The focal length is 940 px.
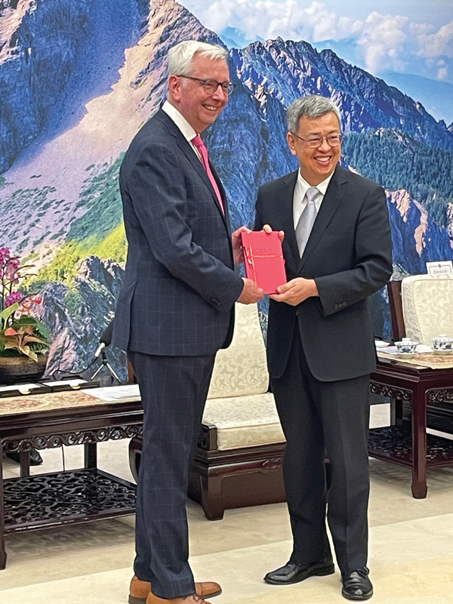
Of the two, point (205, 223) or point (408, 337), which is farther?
point (408, 337)

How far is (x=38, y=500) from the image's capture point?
3957 millimetres

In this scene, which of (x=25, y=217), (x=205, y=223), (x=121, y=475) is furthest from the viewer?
(x=25, y=217)

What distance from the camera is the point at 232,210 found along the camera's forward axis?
682 centimetres

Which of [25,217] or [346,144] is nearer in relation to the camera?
[25,217]

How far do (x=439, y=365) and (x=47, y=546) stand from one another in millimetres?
2022

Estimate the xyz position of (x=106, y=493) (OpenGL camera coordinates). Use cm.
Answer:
(-52, -83, -405)

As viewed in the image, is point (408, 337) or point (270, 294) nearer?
point (270, 294)

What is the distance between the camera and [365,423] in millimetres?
3129

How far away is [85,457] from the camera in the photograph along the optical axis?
452 cm

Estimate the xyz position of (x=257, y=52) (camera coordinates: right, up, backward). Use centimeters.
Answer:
(23, 184, -693)

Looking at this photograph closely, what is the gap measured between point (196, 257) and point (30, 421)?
136 cm

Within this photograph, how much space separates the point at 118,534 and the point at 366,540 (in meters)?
1.23

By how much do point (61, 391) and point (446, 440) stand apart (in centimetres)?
210

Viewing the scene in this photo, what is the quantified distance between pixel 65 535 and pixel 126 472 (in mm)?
1096

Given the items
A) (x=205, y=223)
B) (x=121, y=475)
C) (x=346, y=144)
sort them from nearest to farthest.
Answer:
1. (x=205, y=223)
2. (x=121, y=475)
3. (x=346, y=144)

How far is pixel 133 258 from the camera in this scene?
280 centimetres

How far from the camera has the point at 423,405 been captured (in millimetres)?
4445

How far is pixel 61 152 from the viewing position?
20.2 ft

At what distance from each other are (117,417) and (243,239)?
1.20 m

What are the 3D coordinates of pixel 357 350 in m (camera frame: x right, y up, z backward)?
(0.43, -0.16, -3.05)

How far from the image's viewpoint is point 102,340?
4.61 metres

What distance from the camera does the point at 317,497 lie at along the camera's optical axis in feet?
10.5
